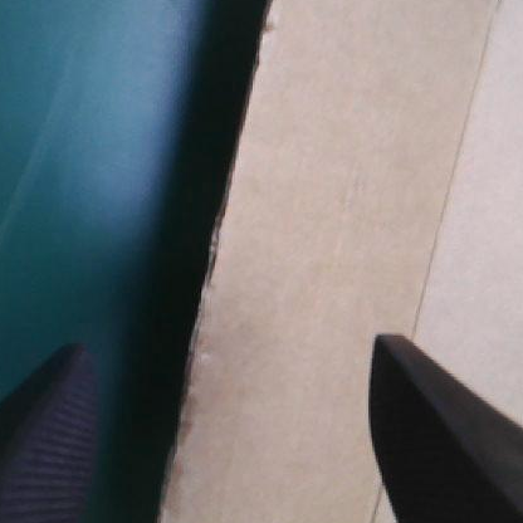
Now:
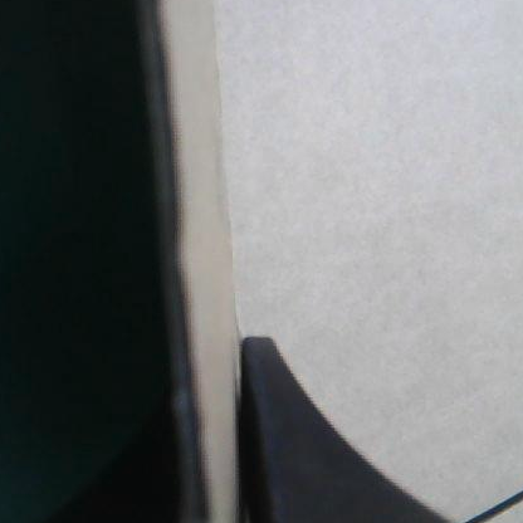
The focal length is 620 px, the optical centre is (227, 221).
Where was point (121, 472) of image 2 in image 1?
on the gripper
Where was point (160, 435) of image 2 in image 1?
on the gripper
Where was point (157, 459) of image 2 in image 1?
on the gripper
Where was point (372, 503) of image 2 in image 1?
on the gripper
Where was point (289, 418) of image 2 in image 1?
on the gripper
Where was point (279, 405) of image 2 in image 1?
on the gripper
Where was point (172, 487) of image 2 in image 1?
on the gripper
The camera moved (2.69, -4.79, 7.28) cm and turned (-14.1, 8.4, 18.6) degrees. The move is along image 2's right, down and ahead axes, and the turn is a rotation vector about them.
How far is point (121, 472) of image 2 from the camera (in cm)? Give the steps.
Match in image 1: it moves with the camera, so can't triangulate
Depth by eye ≈ 7.4 cm
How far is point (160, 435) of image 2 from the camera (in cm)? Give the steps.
Match in image 1: it moves with the camera, so can't triangulate
Depth by eye ≈ 8.2 cm
